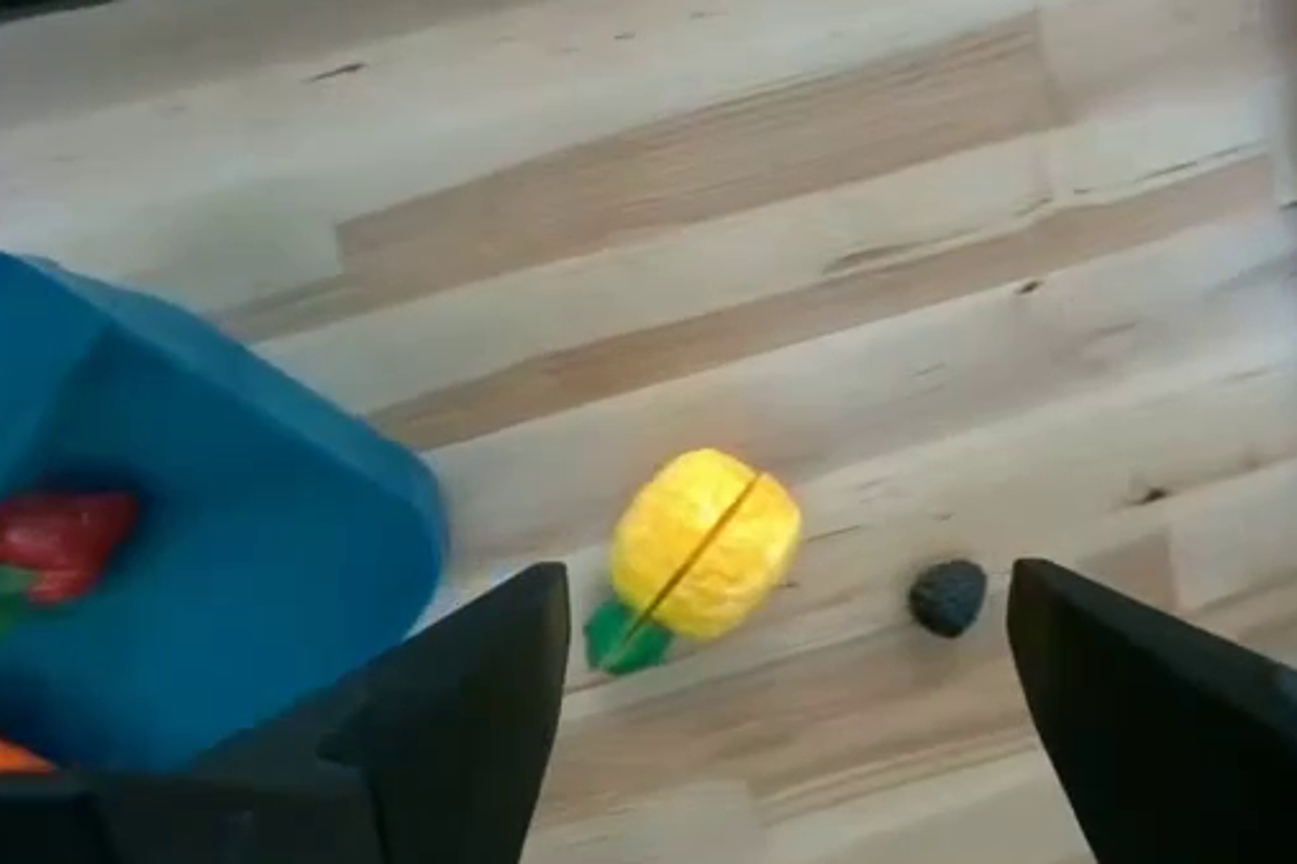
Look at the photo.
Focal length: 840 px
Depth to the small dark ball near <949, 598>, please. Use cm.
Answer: 26.9 cm
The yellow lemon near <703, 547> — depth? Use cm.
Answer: 22.6 cm
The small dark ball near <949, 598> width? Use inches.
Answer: 1.0 in
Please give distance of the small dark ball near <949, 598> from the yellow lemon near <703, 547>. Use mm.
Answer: 92 mm
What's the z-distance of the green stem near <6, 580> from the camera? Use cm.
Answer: 21.1 cm
